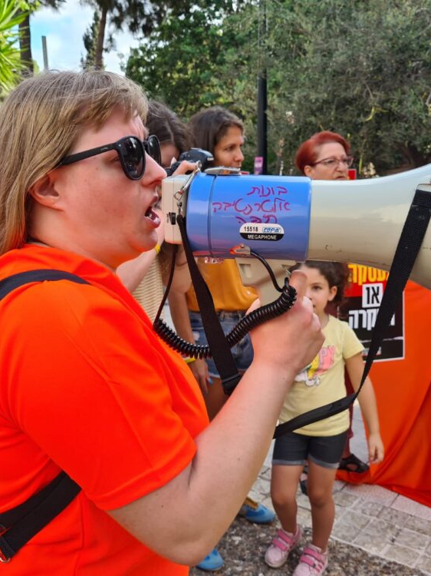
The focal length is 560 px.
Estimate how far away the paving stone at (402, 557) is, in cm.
271.3
